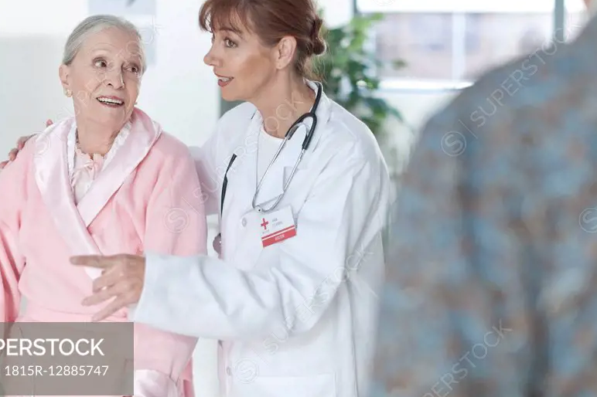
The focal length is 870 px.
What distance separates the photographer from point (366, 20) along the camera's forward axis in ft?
13.2

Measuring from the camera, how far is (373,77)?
409 cm

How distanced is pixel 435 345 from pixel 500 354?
0.03 metres

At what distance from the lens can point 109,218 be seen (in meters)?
1.78

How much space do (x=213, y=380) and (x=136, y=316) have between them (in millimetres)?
2151

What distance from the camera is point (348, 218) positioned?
64.4 inches

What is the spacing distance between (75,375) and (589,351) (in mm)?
1451

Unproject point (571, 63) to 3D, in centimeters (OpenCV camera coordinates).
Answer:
(14, -7, 44)

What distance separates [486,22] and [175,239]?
3.44 meters

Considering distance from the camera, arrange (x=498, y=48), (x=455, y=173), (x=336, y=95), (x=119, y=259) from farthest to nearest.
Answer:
(x=498, y=48) > (x=336, y=95) > (x=119, y=259) > (x=455, y=173)

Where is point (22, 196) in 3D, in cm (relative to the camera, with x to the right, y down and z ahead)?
(-58, 0, 181)

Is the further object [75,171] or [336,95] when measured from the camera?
[336,95]

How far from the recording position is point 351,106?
3979 mm

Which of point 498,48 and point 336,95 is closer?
point 336,95

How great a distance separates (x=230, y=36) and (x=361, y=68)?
219 cm

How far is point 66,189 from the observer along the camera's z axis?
1.78m

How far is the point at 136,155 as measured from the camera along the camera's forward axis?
71.6 inches

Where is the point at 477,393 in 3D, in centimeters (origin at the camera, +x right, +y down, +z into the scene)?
(9, 10, 44)

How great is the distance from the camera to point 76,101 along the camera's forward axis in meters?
1.87

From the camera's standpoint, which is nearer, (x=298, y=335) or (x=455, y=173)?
(x=455, y=173)

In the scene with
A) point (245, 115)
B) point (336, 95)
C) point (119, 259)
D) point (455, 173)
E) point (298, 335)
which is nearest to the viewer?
point (455, 173)

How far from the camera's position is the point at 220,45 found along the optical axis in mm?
1853

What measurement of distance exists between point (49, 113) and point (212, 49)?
1.85 metres
